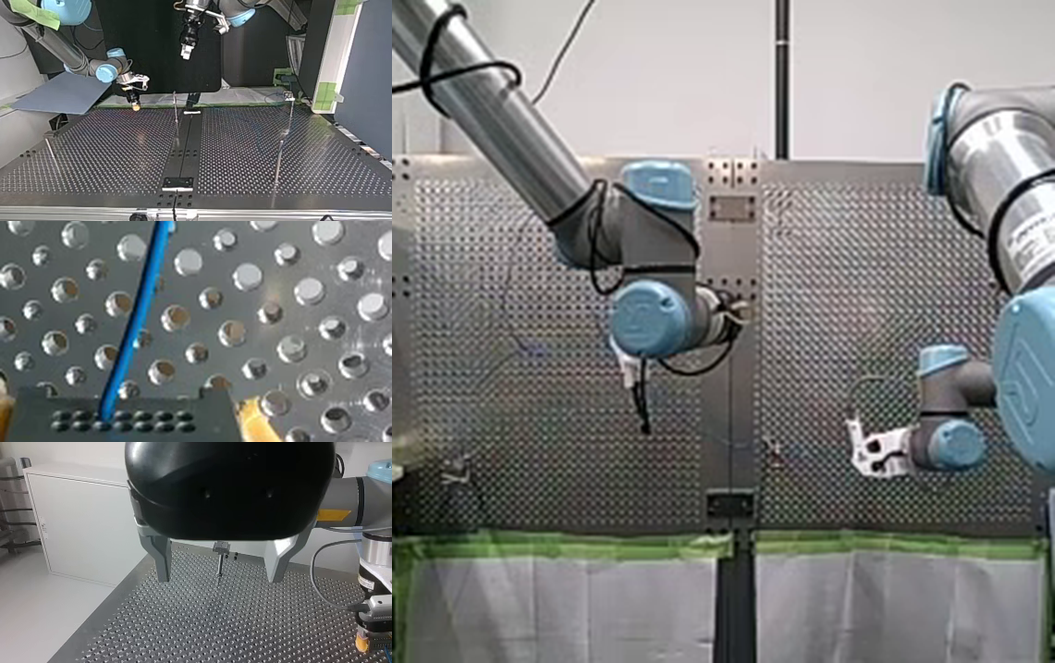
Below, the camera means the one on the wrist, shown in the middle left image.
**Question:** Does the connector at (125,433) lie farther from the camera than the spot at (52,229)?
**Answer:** no

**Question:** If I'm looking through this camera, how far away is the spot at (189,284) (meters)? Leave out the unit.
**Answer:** 0.226

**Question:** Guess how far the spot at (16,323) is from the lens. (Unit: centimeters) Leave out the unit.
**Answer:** 23.5

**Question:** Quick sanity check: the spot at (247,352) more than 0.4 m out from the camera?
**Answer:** no

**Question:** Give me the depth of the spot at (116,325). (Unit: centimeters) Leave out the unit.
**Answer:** 23.2

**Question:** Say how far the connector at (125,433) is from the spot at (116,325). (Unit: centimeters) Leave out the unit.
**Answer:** 11.3

